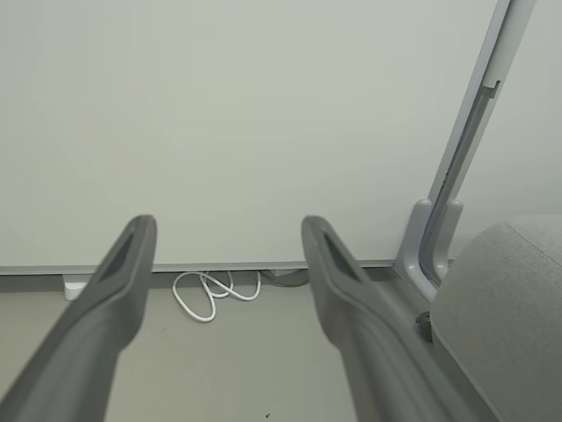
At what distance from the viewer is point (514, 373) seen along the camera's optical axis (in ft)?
1.766

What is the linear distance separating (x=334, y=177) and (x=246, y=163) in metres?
0.186

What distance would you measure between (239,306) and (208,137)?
372 millimetres

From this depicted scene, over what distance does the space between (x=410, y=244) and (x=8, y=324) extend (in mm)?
858

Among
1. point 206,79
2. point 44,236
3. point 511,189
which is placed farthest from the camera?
point 511,189

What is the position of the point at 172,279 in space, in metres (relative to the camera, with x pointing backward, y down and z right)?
(-0.878, 0.156, -0.247)

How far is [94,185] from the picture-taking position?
67.5cm

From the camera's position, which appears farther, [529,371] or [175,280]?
[175,280]

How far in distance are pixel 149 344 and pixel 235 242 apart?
0.256m

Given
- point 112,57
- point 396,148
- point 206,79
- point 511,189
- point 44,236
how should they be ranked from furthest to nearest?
point 511,189 → point 396,148 → point 44,236 → point 206,79 → point 112,57

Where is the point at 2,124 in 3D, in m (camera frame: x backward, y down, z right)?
(-0.584, -0.141, -0.451)

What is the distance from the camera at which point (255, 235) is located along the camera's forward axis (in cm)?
81.7

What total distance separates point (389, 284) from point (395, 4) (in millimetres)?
616

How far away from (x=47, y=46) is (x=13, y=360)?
1.710 ft

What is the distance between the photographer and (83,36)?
556 millimetres

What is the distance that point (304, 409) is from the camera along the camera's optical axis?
656mm

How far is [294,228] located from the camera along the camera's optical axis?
0.834m

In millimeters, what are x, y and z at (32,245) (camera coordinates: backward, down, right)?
(-701, 67, -473)

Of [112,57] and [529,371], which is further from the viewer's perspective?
[112,57]

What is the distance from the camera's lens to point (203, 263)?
819mm

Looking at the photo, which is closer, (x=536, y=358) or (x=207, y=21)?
(x=536, y=358)

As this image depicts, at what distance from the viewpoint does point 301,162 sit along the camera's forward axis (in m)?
0.760

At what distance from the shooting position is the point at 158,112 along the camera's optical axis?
64.1 cm
